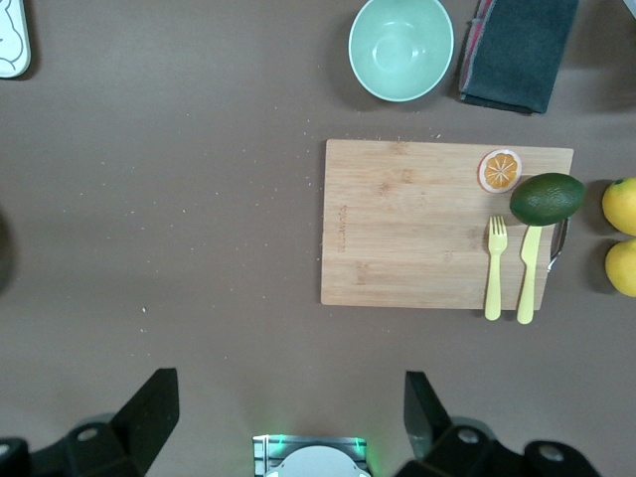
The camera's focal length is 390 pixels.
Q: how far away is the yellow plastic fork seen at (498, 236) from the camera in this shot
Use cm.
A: Around 52.4 cm
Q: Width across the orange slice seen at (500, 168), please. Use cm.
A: Around 5.5 cm
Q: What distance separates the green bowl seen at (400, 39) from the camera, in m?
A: Around 0.469 m
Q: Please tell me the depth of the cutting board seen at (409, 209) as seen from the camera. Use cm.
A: Around 52.7 cm
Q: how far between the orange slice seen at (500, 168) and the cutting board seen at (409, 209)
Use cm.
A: Around 12.8 cm
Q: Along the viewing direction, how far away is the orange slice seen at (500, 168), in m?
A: Around 0.506 m
